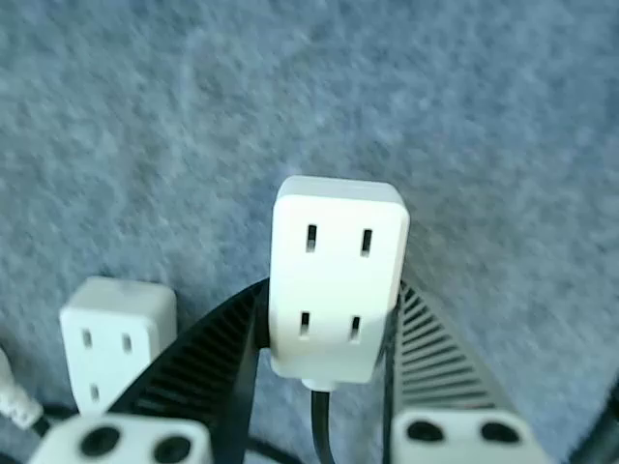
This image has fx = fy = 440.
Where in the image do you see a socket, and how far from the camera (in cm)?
(337, 261), 10.8 centimeters
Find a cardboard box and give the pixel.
There isn't a cardboard box in this view.
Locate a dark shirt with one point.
I can't spot any dark shirt.
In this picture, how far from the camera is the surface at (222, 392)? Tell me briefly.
I'd estimate 8.9 centimeters.
